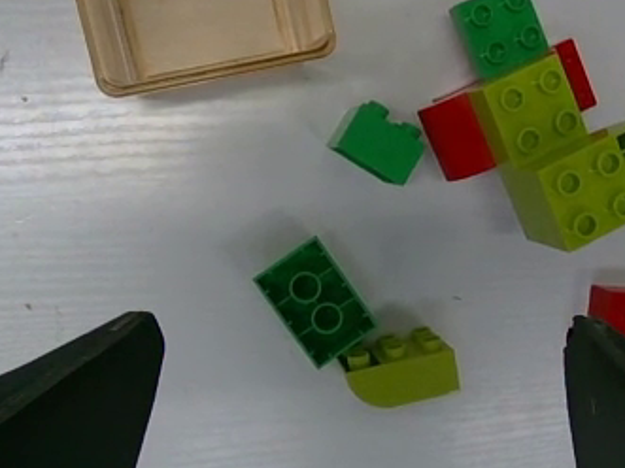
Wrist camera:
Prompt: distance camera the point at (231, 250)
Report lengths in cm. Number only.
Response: 32.3

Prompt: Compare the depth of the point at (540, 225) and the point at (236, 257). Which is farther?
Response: point at (236, 257)

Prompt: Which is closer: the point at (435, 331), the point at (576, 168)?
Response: point at (576, 168)

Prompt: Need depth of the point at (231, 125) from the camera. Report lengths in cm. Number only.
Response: 31.7

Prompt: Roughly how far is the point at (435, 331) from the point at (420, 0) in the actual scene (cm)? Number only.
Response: 14.7

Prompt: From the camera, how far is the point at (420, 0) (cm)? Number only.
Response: 32.1

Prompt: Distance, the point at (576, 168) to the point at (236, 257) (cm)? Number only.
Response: 14.7

